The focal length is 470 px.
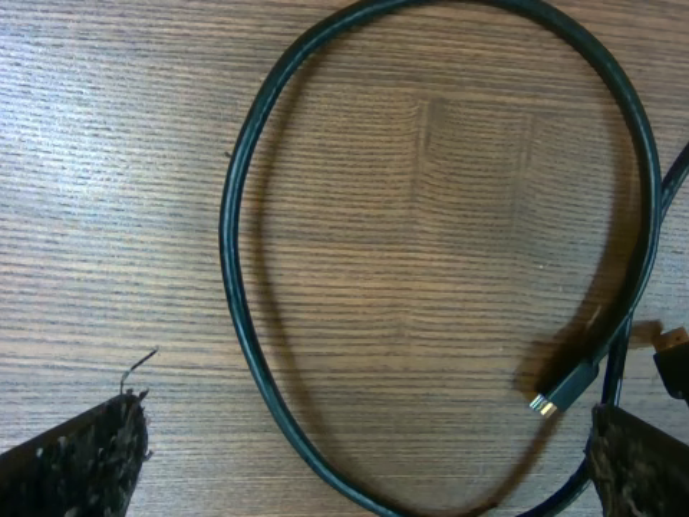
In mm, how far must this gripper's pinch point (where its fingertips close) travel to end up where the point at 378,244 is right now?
74

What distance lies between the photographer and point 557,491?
16.9 centimetres

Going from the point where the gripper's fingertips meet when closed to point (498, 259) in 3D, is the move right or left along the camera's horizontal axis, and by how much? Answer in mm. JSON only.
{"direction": "right", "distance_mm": 49}

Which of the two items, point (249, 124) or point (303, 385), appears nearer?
point (249, 124)

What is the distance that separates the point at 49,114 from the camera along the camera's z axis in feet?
0.481

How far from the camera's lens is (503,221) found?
0.160m

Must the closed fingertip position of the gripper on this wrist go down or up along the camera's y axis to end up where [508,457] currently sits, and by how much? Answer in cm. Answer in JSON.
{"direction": "down", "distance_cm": 4.1}

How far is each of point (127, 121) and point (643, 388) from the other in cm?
20.7

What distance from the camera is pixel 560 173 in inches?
6.26

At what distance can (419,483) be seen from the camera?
0.560ft

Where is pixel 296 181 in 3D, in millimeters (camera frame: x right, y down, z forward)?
(-15, -25, 154)

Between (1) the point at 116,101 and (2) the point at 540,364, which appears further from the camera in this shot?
(2) the point at 540,364

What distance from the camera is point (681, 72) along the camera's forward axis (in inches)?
6.18

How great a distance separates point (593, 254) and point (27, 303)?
19.2 centimetres

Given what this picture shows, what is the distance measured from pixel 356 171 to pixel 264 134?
0.032 meters

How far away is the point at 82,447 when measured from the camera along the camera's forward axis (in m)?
0.077

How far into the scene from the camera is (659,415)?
174 mm

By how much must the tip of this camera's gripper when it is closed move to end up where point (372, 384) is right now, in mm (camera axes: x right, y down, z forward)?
(5, 10, 69)

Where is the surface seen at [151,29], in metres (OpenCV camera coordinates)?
(-0.059, -0.070, 0.145)

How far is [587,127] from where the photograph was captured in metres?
0.157

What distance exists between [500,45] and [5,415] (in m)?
0.204

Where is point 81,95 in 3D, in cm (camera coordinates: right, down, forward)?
(-8.0, -5.0, 14.6)

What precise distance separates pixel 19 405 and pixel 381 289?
12.4 cm

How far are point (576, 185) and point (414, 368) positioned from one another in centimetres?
8.7
